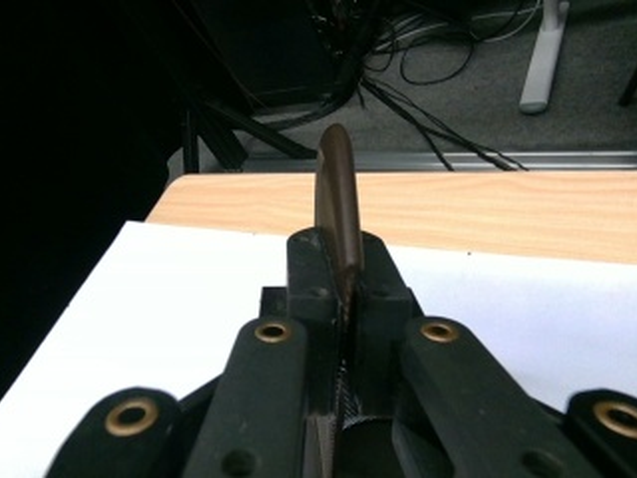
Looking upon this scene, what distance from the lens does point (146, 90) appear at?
139.3cm

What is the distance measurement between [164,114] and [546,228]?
1.404 m

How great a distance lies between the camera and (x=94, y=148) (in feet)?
4.182

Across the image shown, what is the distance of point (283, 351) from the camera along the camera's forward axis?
2.60 inches

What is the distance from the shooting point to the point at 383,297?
78 mm

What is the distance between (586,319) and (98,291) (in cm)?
43.7

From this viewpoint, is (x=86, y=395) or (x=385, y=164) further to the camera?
(x=385, y=164)

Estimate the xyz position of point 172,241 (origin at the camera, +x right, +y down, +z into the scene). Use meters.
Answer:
(-0.158, 0.003, 0.459)

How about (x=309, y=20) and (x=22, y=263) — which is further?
(x=309, y=20)

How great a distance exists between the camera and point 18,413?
38.7 cm

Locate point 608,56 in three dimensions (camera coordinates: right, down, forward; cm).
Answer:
(82.9, -52.3, 128.1)

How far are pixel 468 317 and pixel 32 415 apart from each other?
1.271 feet

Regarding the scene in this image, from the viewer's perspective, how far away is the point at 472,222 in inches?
14.15

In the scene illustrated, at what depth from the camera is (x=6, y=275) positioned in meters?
1.054

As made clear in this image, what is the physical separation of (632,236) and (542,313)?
9.6 centimetres

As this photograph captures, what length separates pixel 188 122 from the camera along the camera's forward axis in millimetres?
1401

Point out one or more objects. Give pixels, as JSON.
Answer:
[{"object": "utensil", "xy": [335, 194]}]
